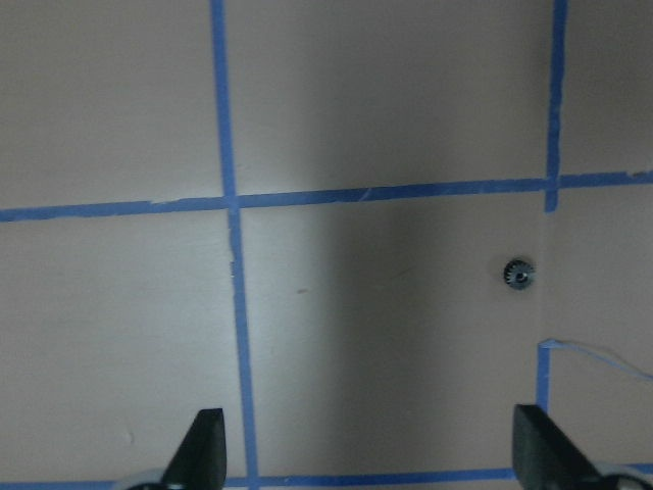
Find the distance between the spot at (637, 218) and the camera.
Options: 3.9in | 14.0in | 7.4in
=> 14.0in
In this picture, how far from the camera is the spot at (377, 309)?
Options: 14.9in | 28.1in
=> 14.9in
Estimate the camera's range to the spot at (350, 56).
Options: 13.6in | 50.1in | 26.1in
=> 13.6in
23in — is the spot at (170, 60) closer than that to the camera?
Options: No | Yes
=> Yes
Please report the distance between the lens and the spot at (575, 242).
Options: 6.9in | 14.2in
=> 14.2in
